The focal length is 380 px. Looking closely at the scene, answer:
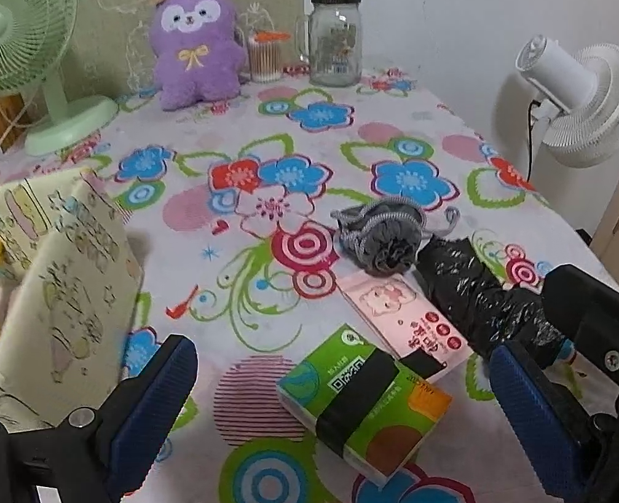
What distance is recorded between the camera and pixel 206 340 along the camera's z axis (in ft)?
0.739

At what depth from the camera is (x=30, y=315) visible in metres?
0.126

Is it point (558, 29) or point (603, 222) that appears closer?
point (558, 29)

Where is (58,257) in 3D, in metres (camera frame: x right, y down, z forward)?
(-0.122, 0.004, 0.153)

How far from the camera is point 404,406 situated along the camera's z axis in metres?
0.163

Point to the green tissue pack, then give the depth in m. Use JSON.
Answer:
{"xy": [365, 404], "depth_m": 0.166}

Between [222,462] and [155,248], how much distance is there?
0.178 metres

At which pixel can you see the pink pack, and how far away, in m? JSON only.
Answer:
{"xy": [408, 321], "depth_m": 0.215}

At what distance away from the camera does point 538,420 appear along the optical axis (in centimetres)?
7.0

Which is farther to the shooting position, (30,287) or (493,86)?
(493,86)

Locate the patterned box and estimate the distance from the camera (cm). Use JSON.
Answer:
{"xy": [48, 296], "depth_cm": 14.1}

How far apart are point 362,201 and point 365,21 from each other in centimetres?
46.1

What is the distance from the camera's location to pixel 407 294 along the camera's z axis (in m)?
0.232

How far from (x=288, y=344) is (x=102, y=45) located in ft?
2.027

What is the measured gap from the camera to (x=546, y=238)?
272 mm

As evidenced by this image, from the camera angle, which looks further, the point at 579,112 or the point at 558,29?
the point at 558,29

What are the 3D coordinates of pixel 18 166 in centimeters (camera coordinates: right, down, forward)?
(-43.4, -11.6, 42.7)

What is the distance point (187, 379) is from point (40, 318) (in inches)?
3.31

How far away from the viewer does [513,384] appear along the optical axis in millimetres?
86

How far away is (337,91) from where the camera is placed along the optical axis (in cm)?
50.9

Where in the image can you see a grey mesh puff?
[380,238]
